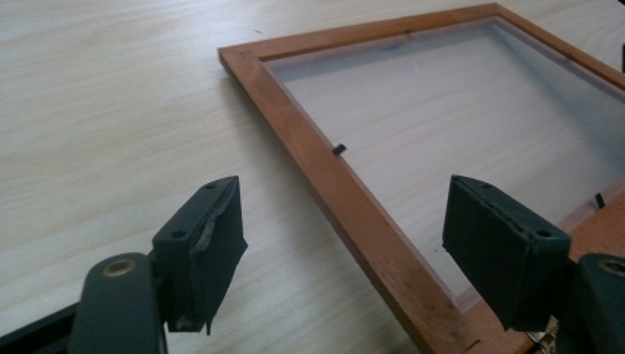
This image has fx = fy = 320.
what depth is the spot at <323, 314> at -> Approximately 139 millimeters.
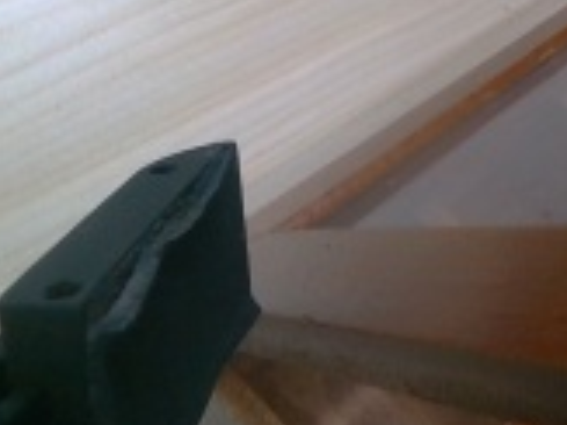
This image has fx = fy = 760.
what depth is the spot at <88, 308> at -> Approximately 71 millimeters.
